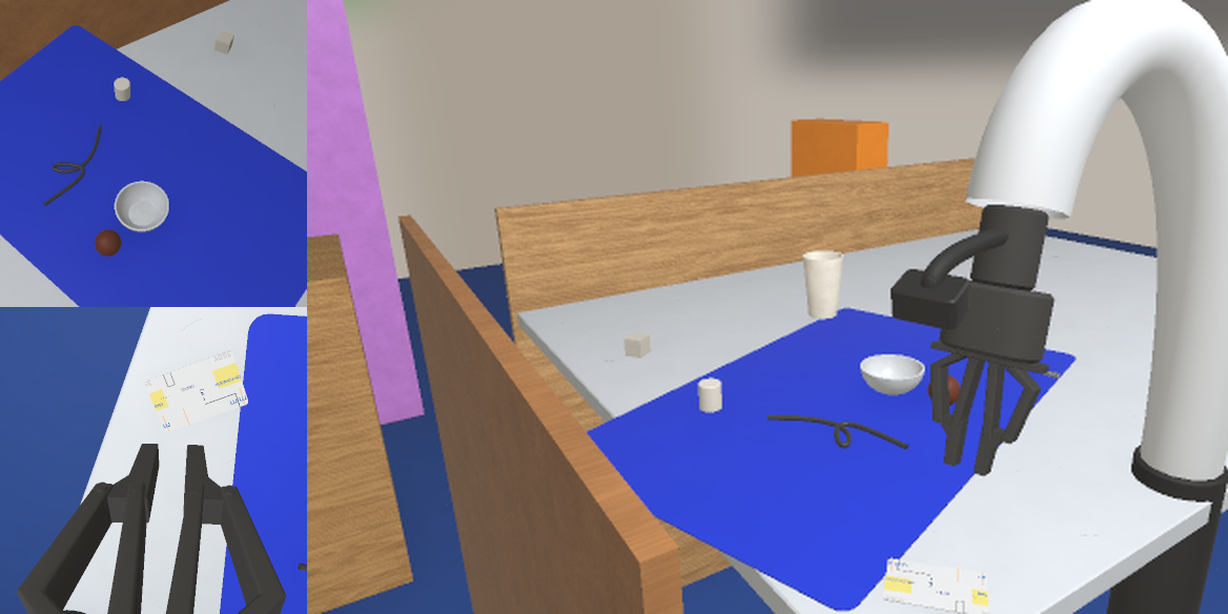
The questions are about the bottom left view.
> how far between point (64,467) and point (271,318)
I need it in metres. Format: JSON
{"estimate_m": 1.142}
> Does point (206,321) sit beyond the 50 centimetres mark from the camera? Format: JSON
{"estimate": false}
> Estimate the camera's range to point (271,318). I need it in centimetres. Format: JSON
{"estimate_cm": 22.3}
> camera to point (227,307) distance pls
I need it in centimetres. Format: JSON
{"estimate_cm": 22.6}
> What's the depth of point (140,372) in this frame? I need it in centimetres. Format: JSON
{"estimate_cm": 26.2}
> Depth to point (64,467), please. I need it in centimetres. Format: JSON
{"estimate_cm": 126.3}
